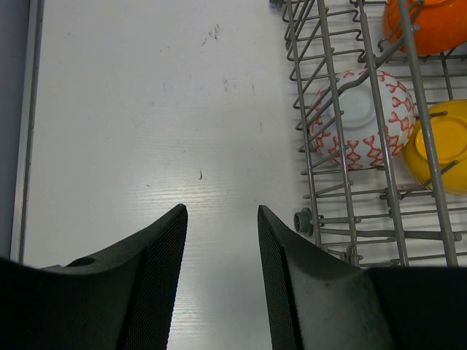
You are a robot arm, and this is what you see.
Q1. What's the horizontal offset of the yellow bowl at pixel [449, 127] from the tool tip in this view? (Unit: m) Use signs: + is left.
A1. -0.230

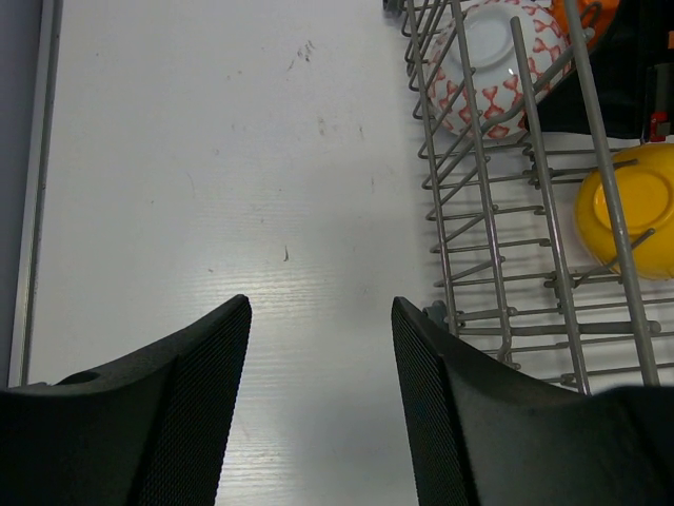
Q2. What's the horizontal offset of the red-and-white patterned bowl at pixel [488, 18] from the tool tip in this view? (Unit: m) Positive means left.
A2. -0.119

